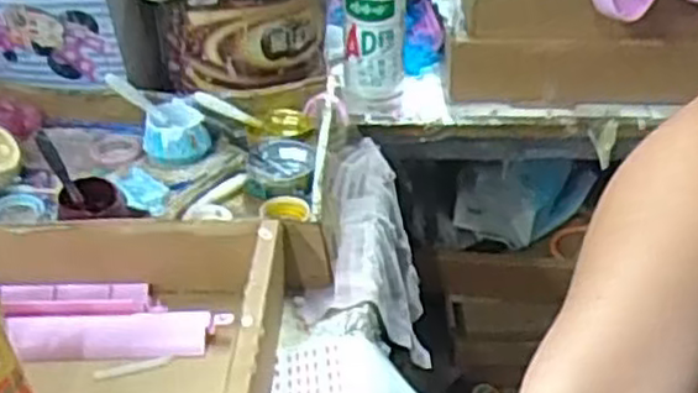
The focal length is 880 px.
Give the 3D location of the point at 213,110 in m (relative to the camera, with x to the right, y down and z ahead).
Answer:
(-0.098, -0.062, 0.666)

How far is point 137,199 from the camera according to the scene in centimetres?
59.7

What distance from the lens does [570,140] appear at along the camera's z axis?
723 millimetres

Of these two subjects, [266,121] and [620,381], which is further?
[266,121]

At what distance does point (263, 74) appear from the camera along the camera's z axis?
0.676m

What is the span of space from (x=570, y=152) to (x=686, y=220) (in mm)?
399

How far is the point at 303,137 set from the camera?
0.656 metres

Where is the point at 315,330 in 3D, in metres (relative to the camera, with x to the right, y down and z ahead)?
(-0.019, 0.079, 0.516)

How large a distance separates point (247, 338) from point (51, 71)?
0.325 meters

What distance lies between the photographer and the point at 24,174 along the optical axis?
631mm

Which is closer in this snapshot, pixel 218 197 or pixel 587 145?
pixel 218 197

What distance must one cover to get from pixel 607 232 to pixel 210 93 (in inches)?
15.18

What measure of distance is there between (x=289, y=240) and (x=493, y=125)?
259 millimetres

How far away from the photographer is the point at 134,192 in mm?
616

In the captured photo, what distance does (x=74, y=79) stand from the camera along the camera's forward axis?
67.4 cm

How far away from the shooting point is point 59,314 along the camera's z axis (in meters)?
0.513

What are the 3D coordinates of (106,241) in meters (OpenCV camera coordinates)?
(-0.139, 0.027, 0.529)

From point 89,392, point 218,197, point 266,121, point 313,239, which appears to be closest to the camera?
point 89,392

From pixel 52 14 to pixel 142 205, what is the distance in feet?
0.496

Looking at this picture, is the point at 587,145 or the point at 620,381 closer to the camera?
the point at 620,381

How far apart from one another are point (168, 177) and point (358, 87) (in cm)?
17.9

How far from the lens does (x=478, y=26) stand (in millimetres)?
711

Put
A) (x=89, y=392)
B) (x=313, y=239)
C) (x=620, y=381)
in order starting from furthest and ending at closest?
(x=313, y=239), (x=89, y=392), (x=620, y=381)
